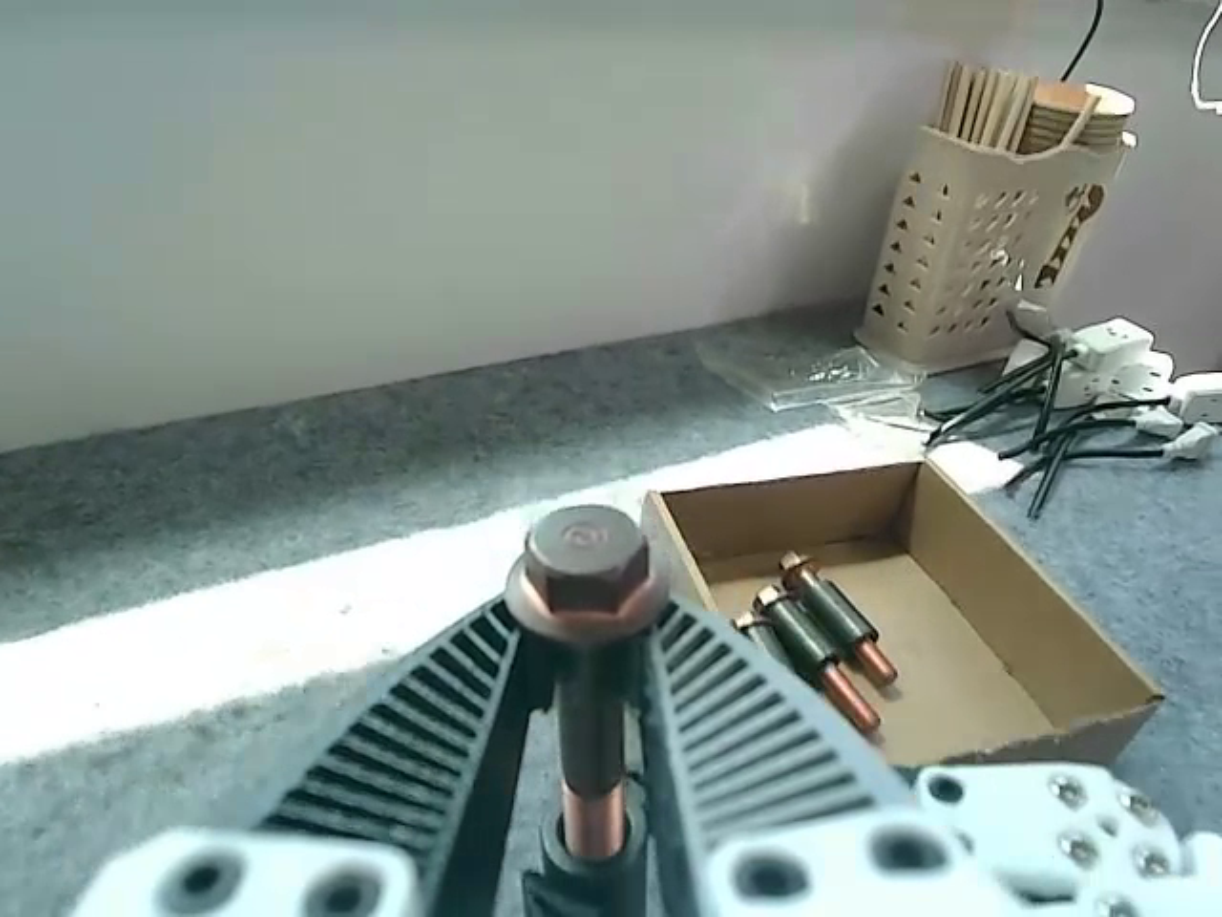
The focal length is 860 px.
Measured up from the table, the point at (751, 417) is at zero centimetres.
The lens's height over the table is twenty-eight centimetres.
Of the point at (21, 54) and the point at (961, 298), the point at (961, 298) is lower.
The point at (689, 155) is twelve centimetres above the table.
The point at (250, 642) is zero centimetres above the table.
